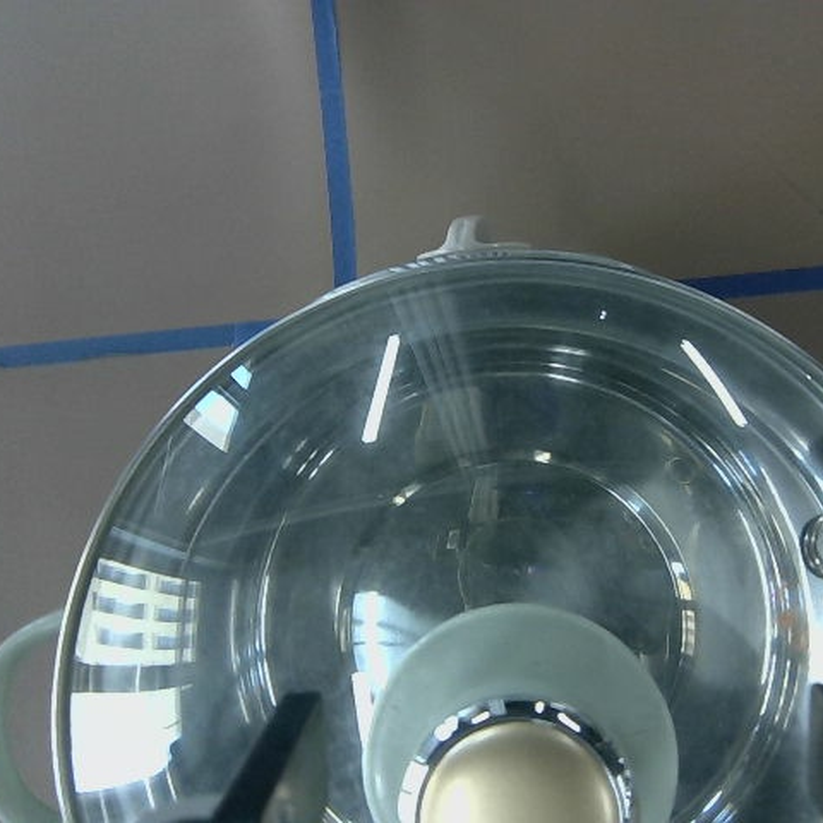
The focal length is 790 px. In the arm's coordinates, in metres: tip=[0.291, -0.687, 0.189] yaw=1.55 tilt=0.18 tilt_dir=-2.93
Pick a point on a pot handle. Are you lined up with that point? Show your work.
Pot handle: pixel (7, 796)
Where the gripper would land: (561, 704)
Gap right in the picture ≈ -0.156 m
Gap up in the picture ≈ -0.042 m
Picture right, in the arm's axes = (cos(yaw), sin(yaw)) = (cos(1.55), sin(1.55)) = (0.021, 1.000)
Picture up, in the arm's axes = (-sin(yaw), cos(yaw)) = (-1.000, 0.021)
Move = gap right * picture right + gap up * picture up = -0.156 * (0.021, 1.000) + (-0.042) * (-1.000, 0.021) = (0.039, -0.157) m
Target = tip + move = (0.291, -0.687) + (0.039, -0.157) = (0.330, -0.844) m
Length of the move = sqrt(0.039^2 + (-0.157)^2) = 0.162 m
Lined up (within 0.02 m)? 0.162 >= 0.02, so no
